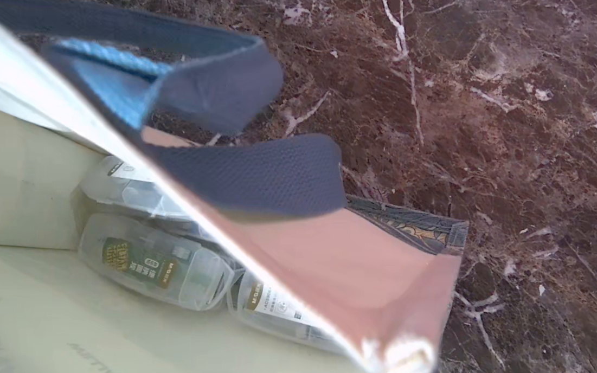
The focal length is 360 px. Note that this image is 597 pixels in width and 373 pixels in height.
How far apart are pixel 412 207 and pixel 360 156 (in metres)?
0.07

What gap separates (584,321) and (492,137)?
172mm

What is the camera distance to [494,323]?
0.27 m

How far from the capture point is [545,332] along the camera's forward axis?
263 mm

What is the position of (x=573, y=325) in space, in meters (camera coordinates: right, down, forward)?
(0.230, 0.107, 0.260)

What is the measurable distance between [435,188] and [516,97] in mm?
121

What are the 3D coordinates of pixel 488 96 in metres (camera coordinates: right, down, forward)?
(0.187, -0.082, 0.345)

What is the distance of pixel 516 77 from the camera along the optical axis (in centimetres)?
34.6

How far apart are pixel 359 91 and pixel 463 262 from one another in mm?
186

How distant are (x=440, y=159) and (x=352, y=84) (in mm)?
113

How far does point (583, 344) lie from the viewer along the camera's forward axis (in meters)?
0.25

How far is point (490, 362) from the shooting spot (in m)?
0.26

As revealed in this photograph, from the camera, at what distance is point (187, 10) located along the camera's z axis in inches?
17.57

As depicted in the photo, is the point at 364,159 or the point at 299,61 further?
the point at 299,61

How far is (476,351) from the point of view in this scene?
0.883 ft

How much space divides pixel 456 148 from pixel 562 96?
0.12 metres

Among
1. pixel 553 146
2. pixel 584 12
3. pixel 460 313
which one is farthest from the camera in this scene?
pixel 584 12

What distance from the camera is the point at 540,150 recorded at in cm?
31.6

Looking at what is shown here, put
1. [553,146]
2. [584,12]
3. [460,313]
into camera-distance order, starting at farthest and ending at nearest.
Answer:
[584,12], [553,146], [460,313]

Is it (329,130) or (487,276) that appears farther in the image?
(329,130)

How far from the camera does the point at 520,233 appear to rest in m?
0.29

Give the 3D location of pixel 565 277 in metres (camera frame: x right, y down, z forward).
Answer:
(0.230, 0.072, 0.274)
